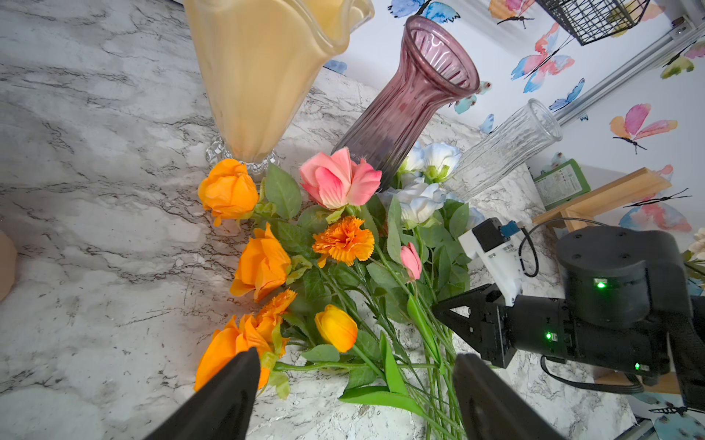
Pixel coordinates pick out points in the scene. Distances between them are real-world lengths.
> If I drew a straight line from the spot at pixel (310, 340) to the spot at pixel (483, 180), how long would it be? No need to be exact. Don't use digits.
forty-one centimetres
> Which of the spot at pixel (152, 248) and the spot at pixel (287, 133) is the camera farther from?
the spot at pixel (287, 133)
> Does the gap between the lens and the spot at pixel (451, 237) exceed 20 centimetres?
yep
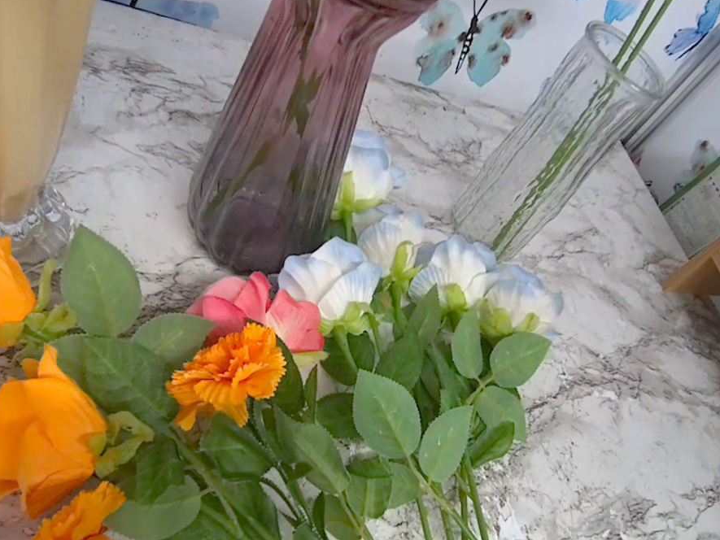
> If I drew a straight line from the spot at pixel (203, 80) to the spot at pixel (425, 502), how long would it be? No need to be exact. Don't use digits.
forty centimetres
> Which of the spot at pixel (203, 80) and the spot at pixel (529, 361) is the camera farther from?
the spot at pixel (203, 80)
> Does the gap between the lens and the spot at pixel (233, 181) exceed 70 centimetres?
nope
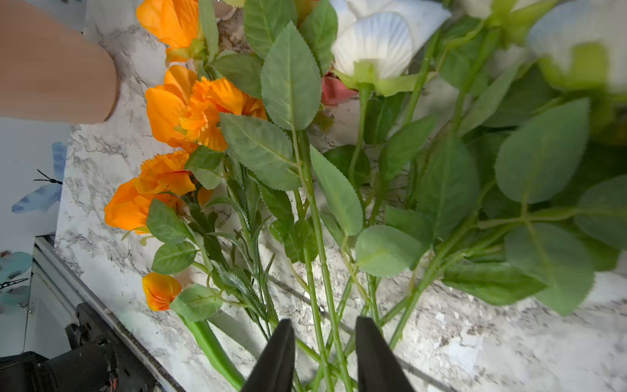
> If I drew a straight line from the spot at pixel (171, 72) to the spot at pixel (142, 80), how long would it be? No need to be exact. Don't use digits.
fifteen centimetres
> Which of the spot at pixel (455, 269) and the spot at pixel (579, 267) is the camera farther from?
the spot at pixel (455, 269)
> Does the gap between the lens and the spot at pixel (171, 72) exceed 50 centimetres?
nope
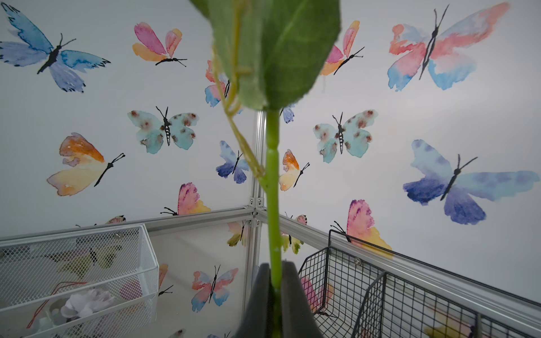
> If I drew a straight line from the spot at pixel (188, 15) to the spot at pixel (325, 168), how long would it be? No need to be exact. Don't use digits.
forty-nine centimetres
> Does the gap between the lens and the spot at pixel (188, 15) exceed 79 centimetres?
nope
